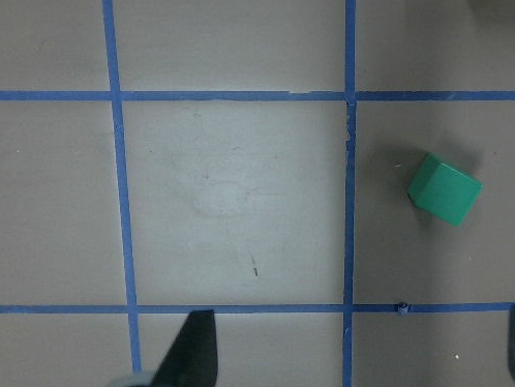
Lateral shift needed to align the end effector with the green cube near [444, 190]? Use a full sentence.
The left/right displacement of the green cube near [444, 190] relative to the tool tip is 10.3 centimeters to the right.
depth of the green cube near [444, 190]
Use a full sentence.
Measured from the camera, the green cube near [444, 190] is 45.8 centimeters away.
